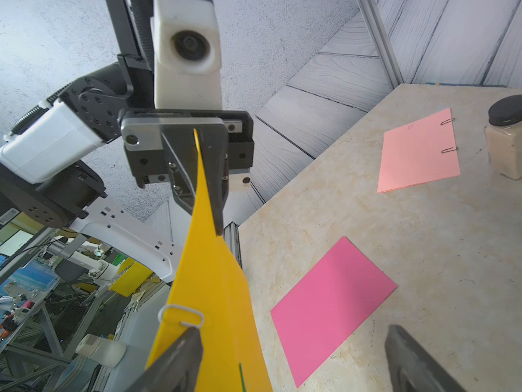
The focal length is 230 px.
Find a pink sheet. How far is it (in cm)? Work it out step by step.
Location: (345, 287)
Opposite edges: (283, 350), (370, 261)
Size in pixels = √((370 - 283)² + (350 - 261)²) = 124 px
True size ≈ 20.3 cm
Depth = focal length · true size / size in pixels = 230 · 20.3 / 124 = 37.7 cm
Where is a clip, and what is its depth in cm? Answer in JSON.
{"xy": [170, 305], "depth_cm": 8.7}
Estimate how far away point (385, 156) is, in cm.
53.5
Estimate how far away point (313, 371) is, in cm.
33.9
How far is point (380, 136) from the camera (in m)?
0.594
